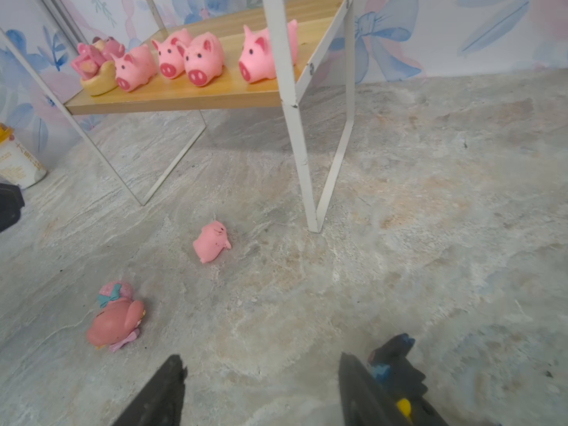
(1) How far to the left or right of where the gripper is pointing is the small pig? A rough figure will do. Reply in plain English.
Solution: Close to 64 millimetres left.
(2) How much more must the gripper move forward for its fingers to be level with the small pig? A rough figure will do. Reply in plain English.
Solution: 196 millimetres more.
